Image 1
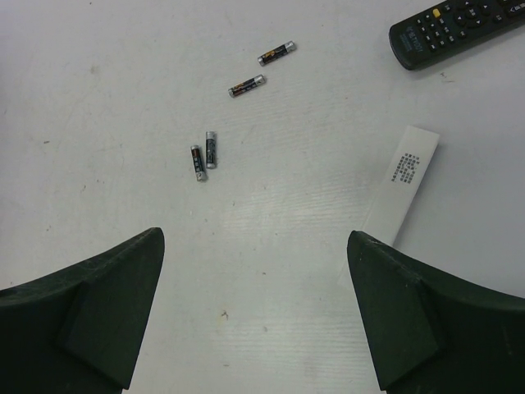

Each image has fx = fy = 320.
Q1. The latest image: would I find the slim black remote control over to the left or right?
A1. right

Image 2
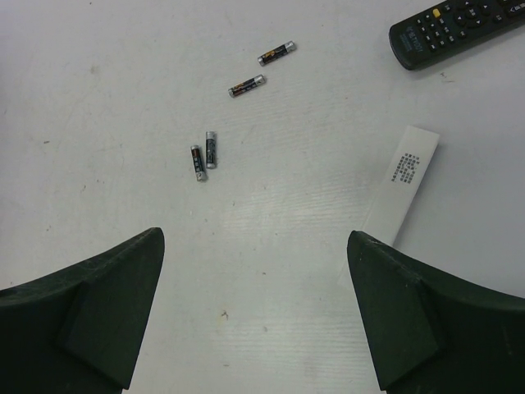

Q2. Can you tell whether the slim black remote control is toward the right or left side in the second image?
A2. right

